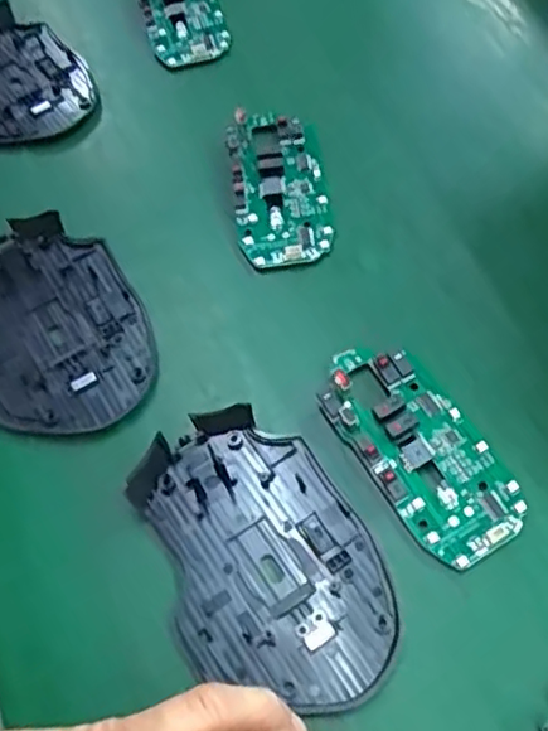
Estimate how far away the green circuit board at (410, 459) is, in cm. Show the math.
Edges: (346, 349), (494, 552)
True size: about 9.9 cm
Size in pixels = sqrt((494 - 346)^2 + (552 - 349)^2) = 251 px
Focal length: about 750 px
Distance from the camera = focal length * true size / size in pixels = 750 * 9.9 / 251 = 29.6 cm
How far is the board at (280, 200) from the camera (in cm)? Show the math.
Edges: (264, 114), (286, 268)
True size: about 7.6 cm
Size in pixels = sqrt((286 - 264)^2 + (268 - 114)^2) = 156 px
Distance from the camera = focal length * true size / size in pixels = 750 * 7.6 / 156 = 36.5 cm
